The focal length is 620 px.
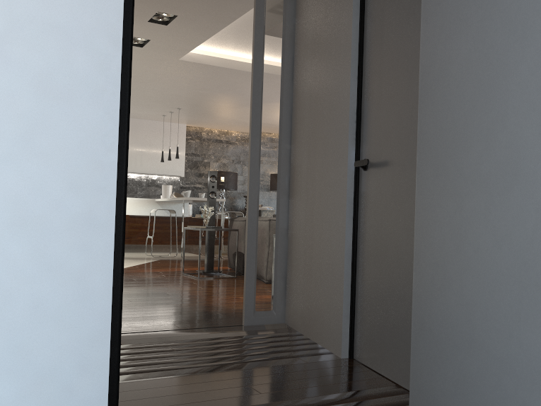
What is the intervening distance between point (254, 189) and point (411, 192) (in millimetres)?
1699

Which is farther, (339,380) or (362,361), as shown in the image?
(362,361)

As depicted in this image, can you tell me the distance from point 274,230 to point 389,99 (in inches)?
62.9

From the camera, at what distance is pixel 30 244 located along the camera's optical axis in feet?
4.84

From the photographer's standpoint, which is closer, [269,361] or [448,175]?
[448,175]

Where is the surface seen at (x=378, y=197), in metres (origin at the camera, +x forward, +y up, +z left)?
(2.85, 0.02, -0.50)

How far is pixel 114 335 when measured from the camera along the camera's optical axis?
5.15 ft

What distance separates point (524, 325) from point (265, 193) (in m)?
2.81

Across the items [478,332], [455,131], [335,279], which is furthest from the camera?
[335,279]

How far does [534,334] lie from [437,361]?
0.47 m

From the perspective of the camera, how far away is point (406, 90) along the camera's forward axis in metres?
2.60

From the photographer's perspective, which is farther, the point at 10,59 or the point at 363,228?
the point at 363,228

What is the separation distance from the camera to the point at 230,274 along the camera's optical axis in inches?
308

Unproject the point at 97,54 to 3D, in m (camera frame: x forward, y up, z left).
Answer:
(1.54, 0.34, 0.39)

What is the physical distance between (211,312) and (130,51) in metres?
3.23

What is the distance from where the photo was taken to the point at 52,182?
149cm

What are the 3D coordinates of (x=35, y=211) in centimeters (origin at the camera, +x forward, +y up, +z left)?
(148, -2, 51)

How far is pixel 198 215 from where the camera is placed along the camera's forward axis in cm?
1243

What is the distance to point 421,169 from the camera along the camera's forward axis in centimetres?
194

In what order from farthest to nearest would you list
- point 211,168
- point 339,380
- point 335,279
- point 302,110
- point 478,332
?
point 211,168, point 302,110, point 335,279, point 339,380, point 478,332

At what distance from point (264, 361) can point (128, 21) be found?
6.19 feet

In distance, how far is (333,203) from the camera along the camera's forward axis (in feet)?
10.8

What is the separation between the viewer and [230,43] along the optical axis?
734 cm
